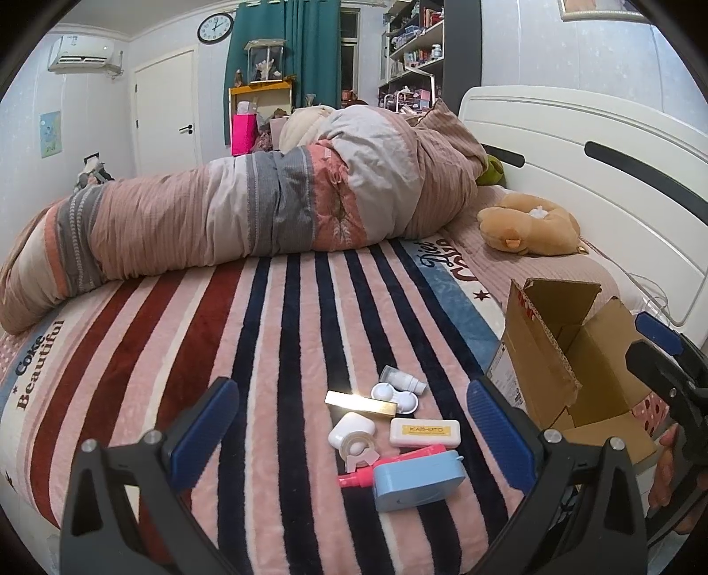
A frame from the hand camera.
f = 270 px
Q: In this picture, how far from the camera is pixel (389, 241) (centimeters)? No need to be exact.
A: About 74 cm.
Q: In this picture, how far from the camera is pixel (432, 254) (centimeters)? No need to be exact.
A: About 68 cm.
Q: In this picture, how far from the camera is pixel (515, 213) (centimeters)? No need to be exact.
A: About 53 cm.
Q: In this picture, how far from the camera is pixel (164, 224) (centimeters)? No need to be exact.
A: About 46 cm.
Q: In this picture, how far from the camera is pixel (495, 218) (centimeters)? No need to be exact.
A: About 54 cm.
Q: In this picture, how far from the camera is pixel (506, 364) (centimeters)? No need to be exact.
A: About 28 cm.
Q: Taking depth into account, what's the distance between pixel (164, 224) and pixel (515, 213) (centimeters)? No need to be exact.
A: About 78 cm.
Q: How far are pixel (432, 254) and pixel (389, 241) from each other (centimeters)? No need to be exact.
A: About 13 cm.
